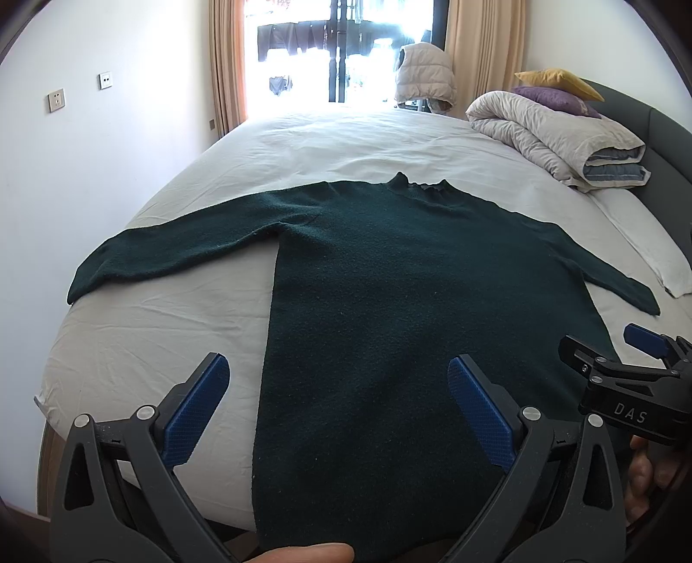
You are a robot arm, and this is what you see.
Identify whichever of the point at column 523, row 178 and the point at column 534, row 322 lies farther from the camera.
the point at column 523, row 178
Which object lies further away from the lens, the dark green knit sweater @ column 389, row 277 or the point at column 183, row 349?
the dark green knit sweater @ column 389, row 277
Pick the nearer of the white bed sheet @ column 164, row 321 and the point at column 183, row 390.
the point at column 183, row 390
Estimate how far from the lens the point at column 496, row 232 is.
approximately 40.2 cm
Compared with the point at column 159, row 150, is the point at column 354, row 292 closer to the camera? (Y/N)
Y
Distance, the point at column 159, row 150 to the white bed sheet @ column 164, row 321?
approximately 160.7 cm
How far apart are the dark green knit sweater @ column 389, row 277 and the point at column 354, row 292 in real space, point to point?
approximately 4.9 cm
